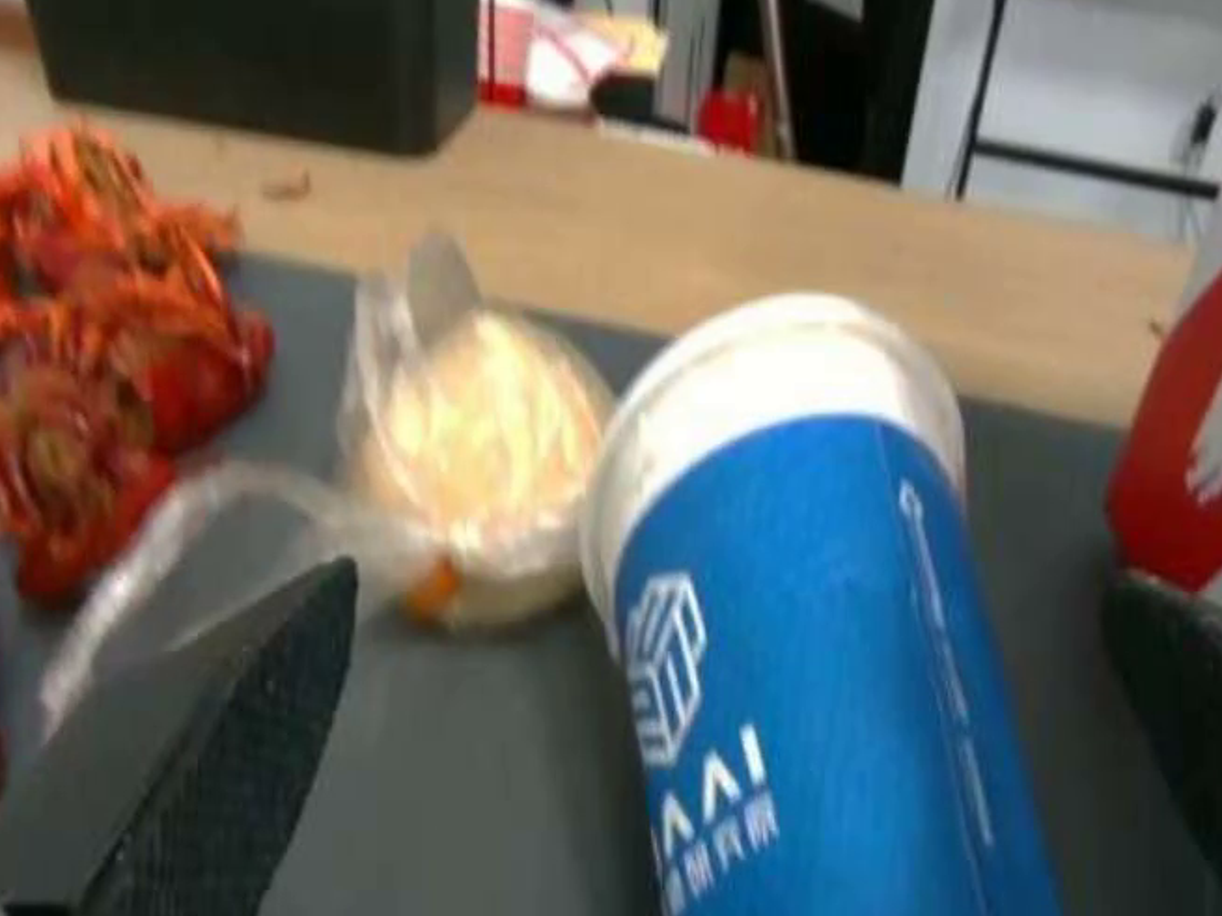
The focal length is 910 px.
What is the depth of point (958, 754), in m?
0.150
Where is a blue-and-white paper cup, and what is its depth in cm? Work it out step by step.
Pixel: (823, 715)
Edge pixels: (644, 790), (1011, 714)
Size in pixels = √((1011 − 644)² + (790 − 714)²) = 375 px
Real size ≈ 6.8 cm
Distance = focal length × real size ÷ size in pixels = 910 × 6.8 ÷ 375 = 16.5 cm
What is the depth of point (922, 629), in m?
0.161
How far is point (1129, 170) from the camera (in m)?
2.396
